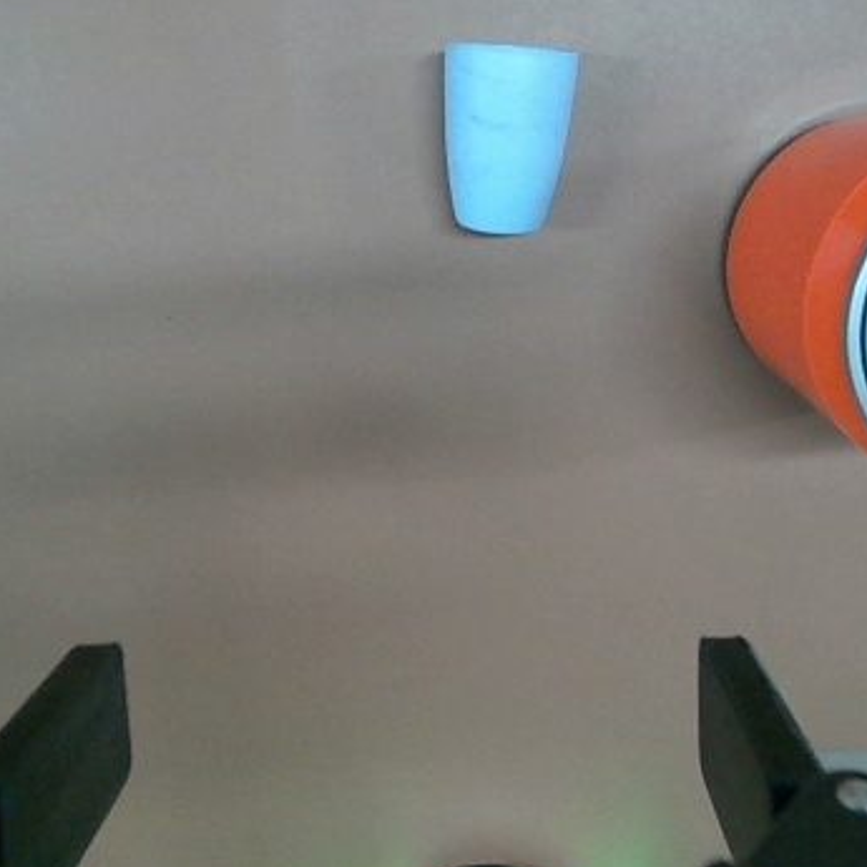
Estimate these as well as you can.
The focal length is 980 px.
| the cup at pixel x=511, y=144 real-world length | 11.1 cm |
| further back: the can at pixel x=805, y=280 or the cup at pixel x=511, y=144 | the cup |
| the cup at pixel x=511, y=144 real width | 7.3 cm |
